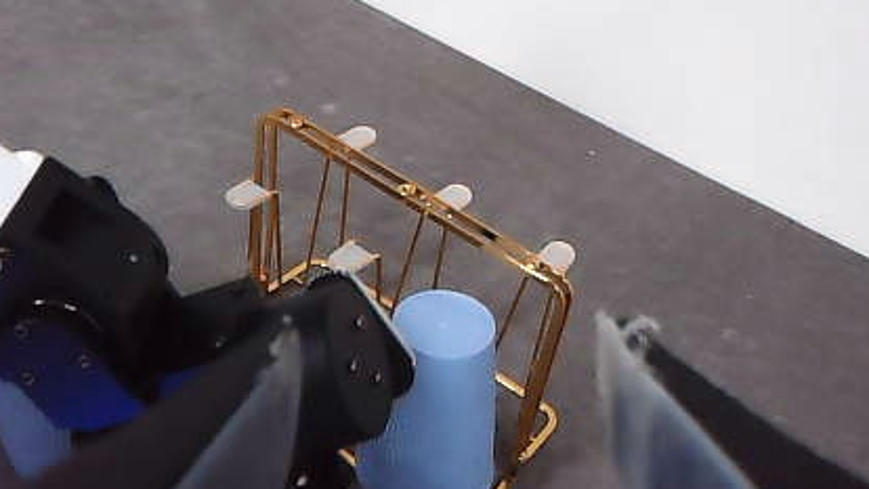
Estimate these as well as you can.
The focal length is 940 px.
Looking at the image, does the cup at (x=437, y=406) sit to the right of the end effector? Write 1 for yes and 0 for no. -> 0
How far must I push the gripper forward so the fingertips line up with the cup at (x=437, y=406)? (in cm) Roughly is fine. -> 31 centimetres forward.
